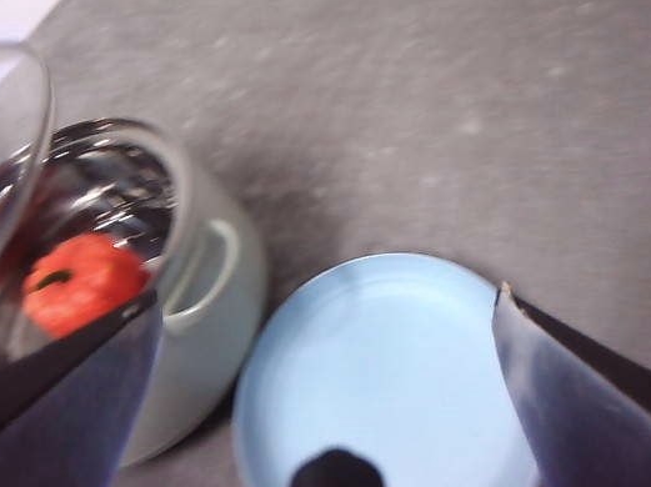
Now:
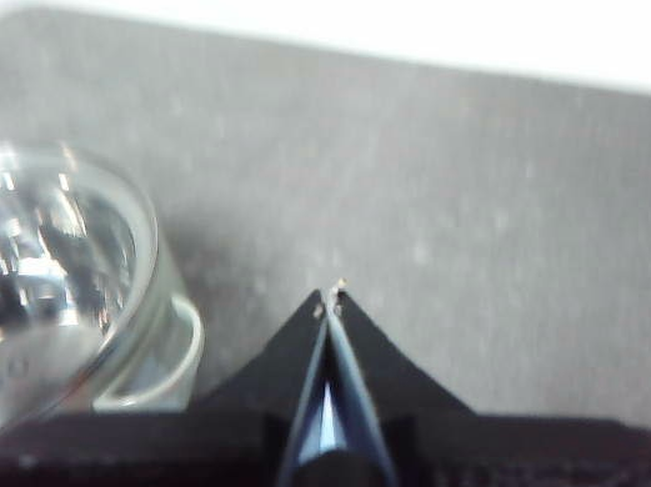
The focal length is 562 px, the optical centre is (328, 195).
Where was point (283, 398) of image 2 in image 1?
on the gripper
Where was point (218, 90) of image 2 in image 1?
[255, 12]
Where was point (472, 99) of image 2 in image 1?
out of view
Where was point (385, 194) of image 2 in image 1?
[429, 73]
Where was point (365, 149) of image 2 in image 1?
[404, 31]
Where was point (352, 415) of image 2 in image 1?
on the gripper
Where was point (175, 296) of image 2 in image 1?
[213, 220]
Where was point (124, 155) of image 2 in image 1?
[183, 99]
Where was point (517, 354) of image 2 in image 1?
[579, 204]
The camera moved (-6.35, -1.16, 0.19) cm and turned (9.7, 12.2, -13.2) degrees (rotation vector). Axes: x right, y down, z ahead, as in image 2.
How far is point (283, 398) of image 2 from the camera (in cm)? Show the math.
Match in image 1: it moves with the camera, so can't triangulate
Depth ≈ 8.2 cm
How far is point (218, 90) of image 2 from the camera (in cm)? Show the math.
Match in image 1: (255, 12)
Lens distortion: small
Without the rotation = (255, 12) rotated by (-9.7, -12.2, 13.2) degrees = (169, 81)
Parallax in x = 169 − 218 = -49 px
Pixels from centre = 169 − 328 = -159 px
Depth = (focal length × move right − pixels from centre × move ahead) ÷ parallax = (562 × (-6.35) − (-159) × 0.19) ÷ (-49) = (-3568.7 − (-30.21)) ÷ (-49) = -3538.49 ÷ (-49) = 72.2 cm
